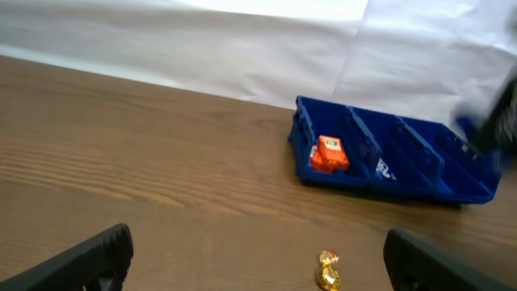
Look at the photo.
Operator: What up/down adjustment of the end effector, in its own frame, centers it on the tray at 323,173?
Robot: The gripper should go 0.130 m down.
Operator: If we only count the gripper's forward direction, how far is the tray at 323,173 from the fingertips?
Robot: Around 0.255 m to go.
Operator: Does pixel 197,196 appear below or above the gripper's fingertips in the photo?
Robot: Pixel 197,196 appears above the gripper's fingertips in the photo.
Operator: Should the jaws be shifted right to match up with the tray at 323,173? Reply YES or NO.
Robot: YES
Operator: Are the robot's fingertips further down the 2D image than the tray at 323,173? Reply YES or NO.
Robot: YES.
